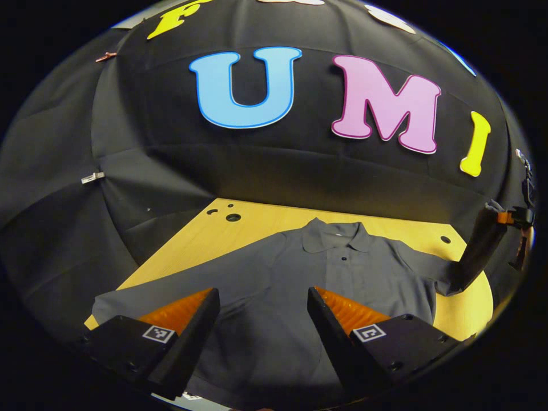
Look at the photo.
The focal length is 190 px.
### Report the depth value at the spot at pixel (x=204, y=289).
I'd estimate 0.337 m.

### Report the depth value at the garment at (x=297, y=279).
I'd estimate 0.379 m.

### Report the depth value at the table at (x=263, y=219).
I'd estimate 0.633 m.

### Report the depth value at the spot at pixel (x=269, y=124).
I'd estimate 0.474 m.

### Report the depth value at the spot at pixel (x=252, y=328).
I'd estimate 0.259 m.

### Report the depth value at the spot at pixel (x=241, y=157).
I'd estimate 0.577 m.

